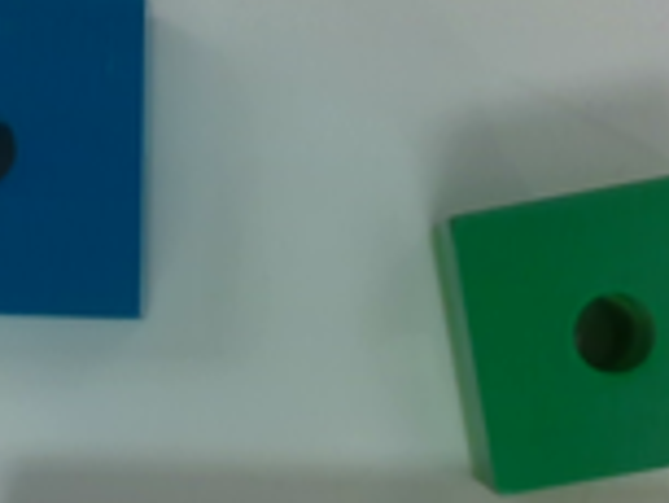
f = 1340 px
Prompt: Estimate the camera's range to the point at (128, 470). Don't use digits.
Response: Twelve inches.

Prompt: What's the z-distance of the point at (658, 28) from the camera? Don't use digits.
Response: Twelve inches.

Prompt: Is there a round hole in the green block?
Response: Yes, there is.

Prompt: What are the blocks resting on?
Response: A pale grey-white surface.

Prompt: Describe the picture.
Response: A blue block at the upper left and a green block at the lower right, each with a hole and partly cut off by the frame, lie on a pale surface.

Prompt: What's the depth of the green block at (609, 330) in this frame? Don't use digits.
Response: Twelve inches.

